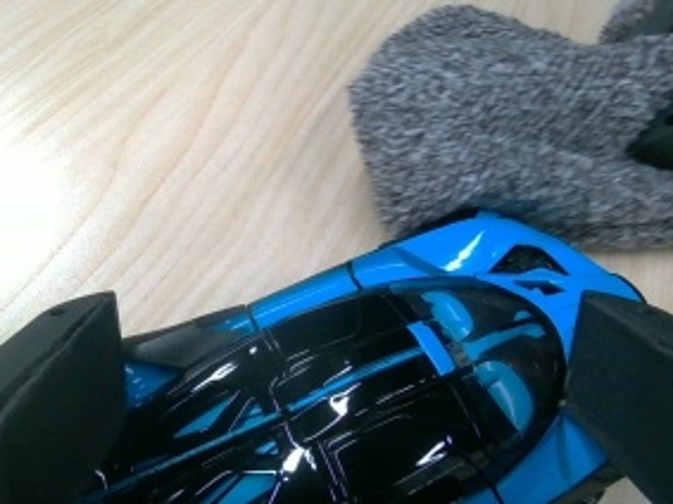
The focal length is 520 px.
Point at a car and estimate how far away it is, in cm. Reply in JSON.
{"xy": [353, 438], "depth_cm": 8.5}
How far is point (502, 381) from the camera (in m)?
0.096
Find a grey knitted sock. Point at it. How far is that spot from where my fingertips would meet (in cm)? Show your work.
Where the fingertips would meet: pixel (339, 320), depth ≈ 11.4 cm
Grey knitted sock: pixel (502, 112), depth ≈ 13.6 cm
Ahead = object depth - fingertip depth = 13.6 - 11.4 = 2.2 cm
Right of the fingertips ≈ 4.5 cm
Down from the fingertips ≈ -5.3 cm
Straight-line distance = √(ahead² + right² + down²) = √(2.2² + 4.5² + (-5.3)²) = 7.3 cm
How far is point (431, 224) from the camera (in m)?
0.130
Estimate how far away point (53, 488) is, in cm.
6.6
